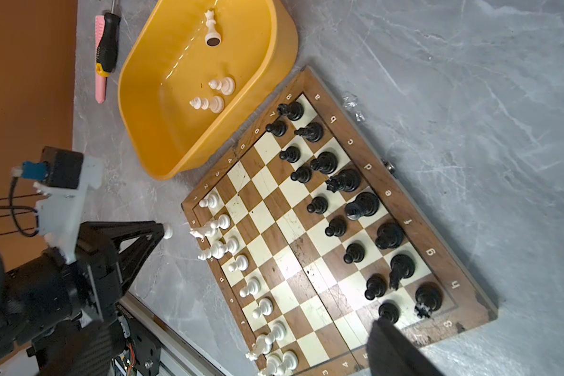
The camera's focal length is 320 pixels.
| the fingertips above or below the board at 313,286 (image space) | below |
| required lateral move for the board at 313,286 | right |
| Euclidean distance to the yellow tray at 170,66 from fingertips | 40.6cm |
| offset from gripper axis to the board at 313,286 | right by 7.7cm; down by 16.2cm |
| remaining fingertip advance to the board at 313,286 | 16.3cm |
